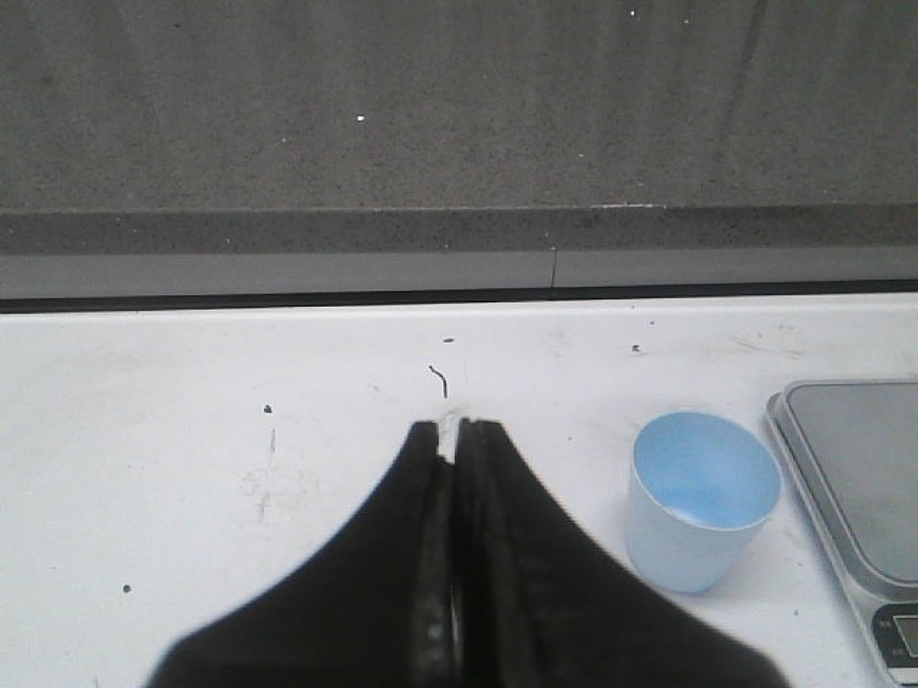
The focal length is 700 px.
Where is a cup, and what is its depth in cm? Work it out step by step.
Position in the image: (706, 480)
Endpoints: (693, 591), (712, 416)
Span in pixels = sqrt((712 - 693)^2 + (591 - 416)^2) = 176 px
True span: about 9.7 cm
Depth = focal length * true span / span in pixels = 700 * 9.7 / 176 = 38.6 cm
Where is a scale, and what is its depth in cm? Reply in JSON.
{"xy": [846, 436], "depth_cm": 43.8}
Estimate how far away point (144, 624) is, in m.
0.386
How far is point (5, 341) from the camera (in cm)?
55.4
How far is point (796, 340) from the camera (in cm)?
55.7
